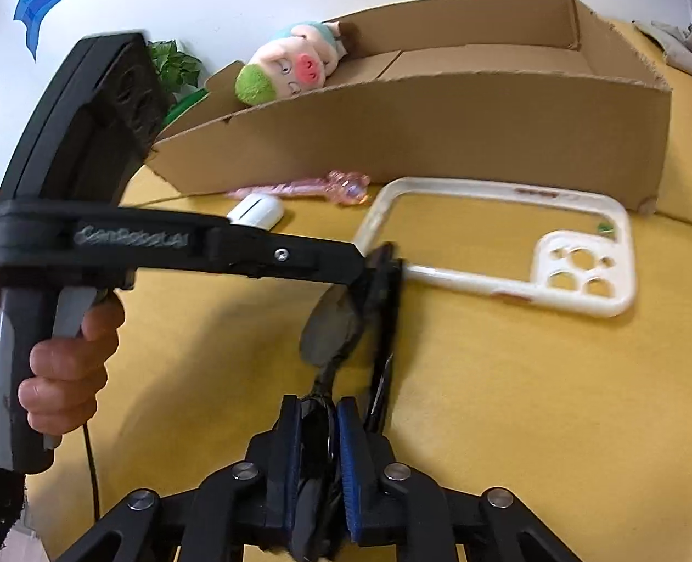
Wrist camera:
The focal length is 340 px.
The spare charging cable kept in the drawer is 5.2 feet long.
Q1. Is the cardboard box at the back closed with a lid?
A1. No, the box is open at the top.

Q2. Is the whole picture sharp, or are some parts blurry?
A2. Some parts are blurry, especially the dark items around the gripper jaws in the middle.

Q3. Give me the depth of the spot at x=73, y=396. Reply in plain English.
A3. The depth is 0.106m.

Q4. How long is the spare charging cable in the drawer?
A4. 5.2 feet

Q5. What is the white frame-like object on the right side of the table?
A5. A phone case

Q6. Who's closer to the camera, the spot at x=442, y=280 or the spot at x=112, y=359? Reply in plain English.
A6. I'd say the spot at x=442, y=280.

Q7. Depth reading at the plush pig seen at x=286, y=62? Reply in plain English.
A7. I'd estimate 0.340m.

